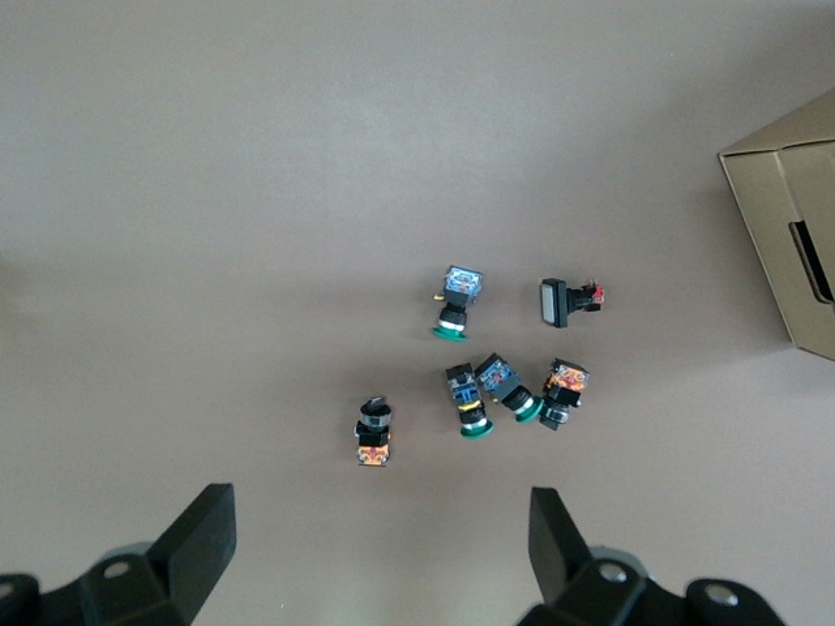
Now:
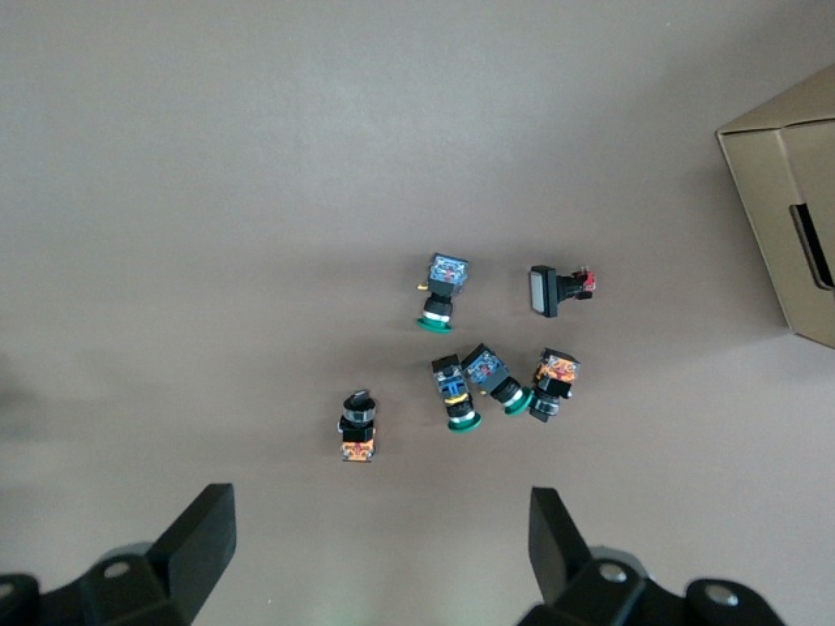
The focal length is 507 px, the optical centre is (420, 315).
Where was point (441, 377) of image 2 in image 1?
[455, 384]
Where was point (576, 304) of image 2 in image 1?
[585, 316]
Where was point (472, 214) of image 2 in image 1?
[487, 229]
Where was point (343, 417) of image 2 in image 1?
[360, 422]
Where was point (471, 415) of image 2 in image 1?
[483, 422]
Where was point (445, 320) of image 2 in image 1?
[460, 329]
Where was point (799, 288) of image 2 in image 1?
[800, 303]
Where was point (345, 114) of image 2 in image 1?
[368, 134]
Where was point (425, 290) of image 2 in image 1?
[441, 300]
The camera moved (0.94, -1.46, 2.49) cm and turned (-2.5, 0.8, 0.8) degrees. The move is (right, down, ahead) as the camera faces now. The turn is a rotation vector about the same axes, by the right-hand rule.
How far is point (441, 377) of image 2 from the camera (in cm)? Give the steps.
In image 1: (455, 384)
Lens distortion: small
With the camera's turn undone = (455, 384) rotated by (2.5, -0.8, -0.8) degrees = (449, 361)
Parallax in y = 361 - 377 = -16 px
Pixels from centre = 361 - 315 = 46 px
Depth = (focal length × move down - pixels from centre × move ahead) / parallax = (507 × (-1.46) - 46 × 2.49) / (-16) = (-740.22 - 114.54) / (-16) = -854.76 / (-16) = 53.4 cm
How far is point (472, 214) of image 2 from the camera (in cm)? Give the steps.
In image 1: (487, 229)
Lens distortion: small
With the camera's turn undone = (487, 229) rotated by (2.5, -0.8, -0.8) degrees = (479, 205)
Parallax in y = 205 - 214 = -9 px, too small to triangulate
Estimated depth ≈ 52.1 cm
